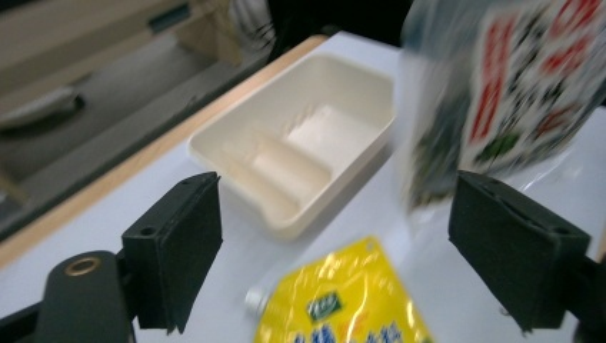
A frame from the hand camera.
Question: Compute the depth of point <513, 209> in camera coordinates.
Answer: Roughly 7.2 cm from the viewpoint.

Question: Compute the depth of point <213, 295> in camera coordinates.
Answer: Roughly 31.2 cm from the viewpoint.

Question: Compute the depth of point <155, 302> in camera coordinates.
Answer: Roughly 6.5 cm from the viewpoint.

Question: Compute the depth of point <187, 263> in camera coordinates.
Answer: Roughly 7.5 cm from the viewpoint.

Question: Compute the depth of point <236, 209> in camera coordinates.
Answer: Roughly 37.4 cm from the viewpoint.

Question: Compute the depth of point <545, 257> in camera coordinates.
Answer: Roughly 6.2 cm from the viewpoint.

